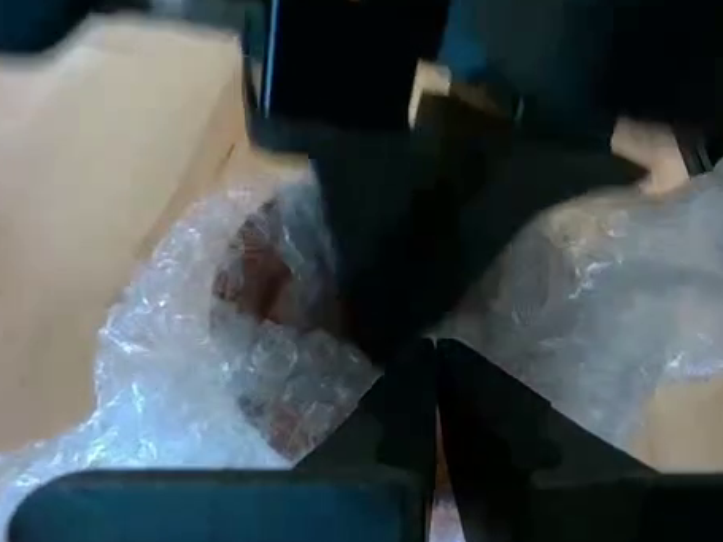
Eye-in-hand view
### Looking at this photo, what's the depth of the spot at 153,116?
a) 16.3 cm b) 28.4 cm
b)

### Between the spot at 409,490 and the spot at 649,429, which is further from where the shot was taken?
a) the spot at 409,490 b) the spot at 649,429
b)

### How far is the spot at 10,199 from me, looking through this camera?
a) 41.1 cm b) 24.2 cm
b)

### What's farther from the viewpoint: the spot at 142,99 or the spot at 426,455?
a) the spot at 142,99 b) the spot at 426,455
a)

### How far back from the lens is the spot at 237,83?
a) 167.3 cm b) 30.8 cm c) 54.1 cm d) 95.2 cm
b)

